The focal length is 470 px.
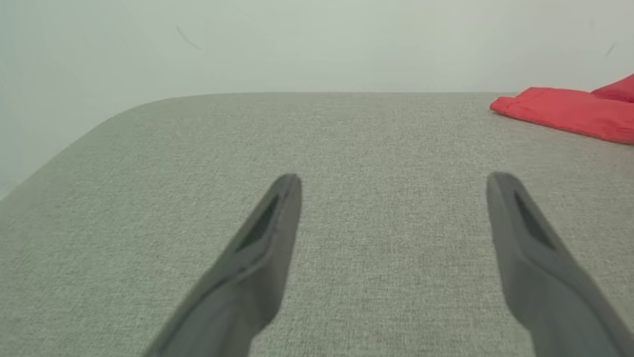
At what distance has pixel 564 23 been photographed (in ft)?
1.852

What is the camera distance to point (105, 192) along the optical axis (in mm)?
373

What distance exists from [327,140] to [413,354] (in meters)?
0.211

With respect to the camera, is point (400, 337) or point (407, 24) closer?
point (400, 337)

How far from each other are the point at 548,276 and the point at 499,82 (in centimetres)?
60.7

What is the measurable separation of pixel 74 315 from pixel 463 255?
0.704 feet

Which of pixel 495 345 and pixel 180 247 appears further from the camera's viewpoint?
pixel 180 247

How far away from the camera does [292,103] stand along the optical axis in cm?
47.7

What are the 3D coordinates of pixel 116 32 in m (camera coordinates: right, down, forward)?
(-0.276, -0.203, 0.686)

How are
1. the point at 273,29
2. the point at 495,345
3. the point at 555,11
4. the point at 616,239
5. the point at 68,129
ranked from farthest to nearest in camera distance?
the point at 68,129 > the point at 273,29 > the point at 555,11 > the point at 616,239 > the point at 495,345

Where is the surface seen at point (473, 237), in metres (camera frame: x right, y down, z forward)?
(0.094, 0.035, 0.266)

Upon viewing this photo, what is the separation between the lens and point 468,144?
1.163 feet

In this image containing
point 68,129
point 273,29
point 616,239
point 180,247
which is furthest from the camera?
point 68,129

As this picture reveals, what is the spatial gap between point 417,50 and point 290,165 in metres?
0.347

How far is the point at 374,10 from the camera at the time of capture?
0.605 meters

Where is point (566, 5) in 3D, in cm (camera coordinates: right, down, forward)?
(32.2, -22.6, 55.4)

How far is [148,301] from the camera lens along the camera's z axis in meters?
0.266

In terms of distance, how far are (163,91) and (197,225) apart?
45.6cm

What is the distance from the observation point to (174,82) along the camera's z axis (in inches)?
27.86

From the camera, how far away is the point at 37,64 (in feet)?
2.402

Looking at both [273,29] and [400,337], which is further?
[273,29]

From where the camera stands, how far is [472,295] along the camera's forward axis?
0.234m

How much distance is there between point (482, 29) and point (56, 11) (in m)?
0.586
